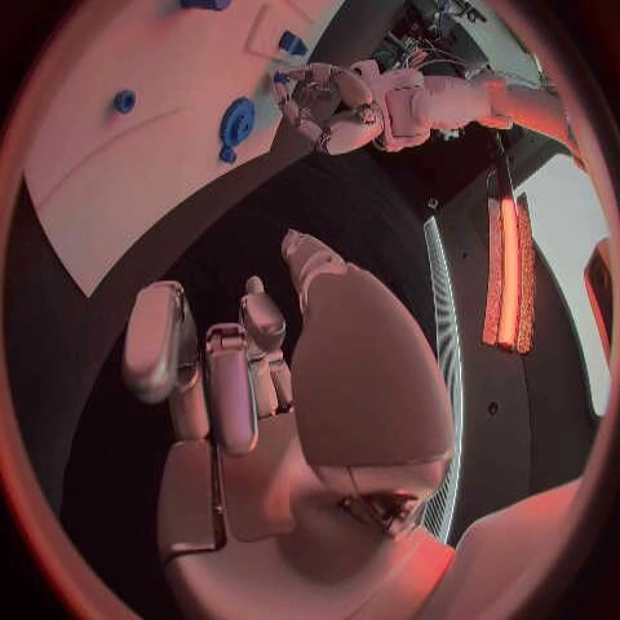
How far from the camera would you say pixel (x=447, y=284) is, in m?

1.806 m.

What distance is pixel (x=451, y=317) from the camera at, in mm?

1612 mm.

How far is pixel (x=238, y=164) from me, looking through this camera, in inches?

10.5 in.

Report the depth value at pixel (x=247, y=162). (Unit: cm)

29.5 cm.

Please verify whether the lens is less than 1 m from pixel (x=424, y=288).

Nope.

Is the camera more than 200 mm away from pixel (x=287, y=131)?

Yep.

